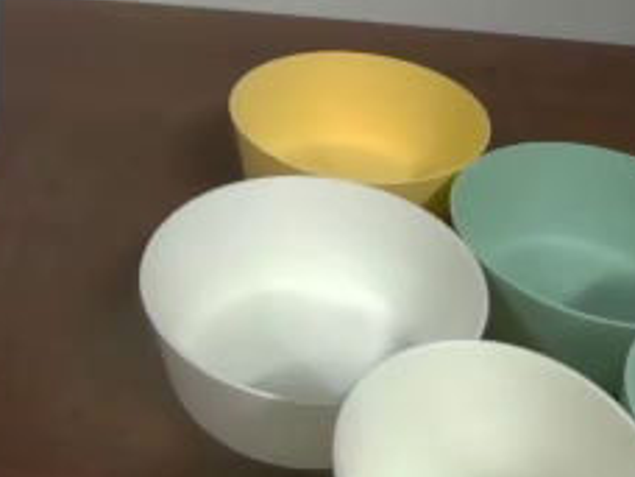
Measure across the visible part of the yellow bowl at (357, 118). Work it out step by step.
Actual size ≈ 12.0 cm
Edges: (233, 101), (485, 147)
Size in pixels = √((485 − 233)² + (147 − 101)²) = 256 px
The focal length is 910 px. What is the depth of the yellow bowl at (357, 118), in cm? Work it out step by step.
Depth = focal length × actual size ÷ size in pixels = 910 × 12.0 ÷ 256 = 42.7 cm
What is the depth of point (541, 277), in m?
0.392
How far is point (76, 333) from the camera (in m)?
0.341
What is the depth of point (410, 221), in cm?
34.9
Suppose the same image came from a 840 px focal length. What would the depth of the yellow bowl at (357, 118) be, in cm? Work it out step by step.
Depth = focal length × actual size ÷ size in pixels = 840 × 12.0 ÷ 256 = 39.4 cm
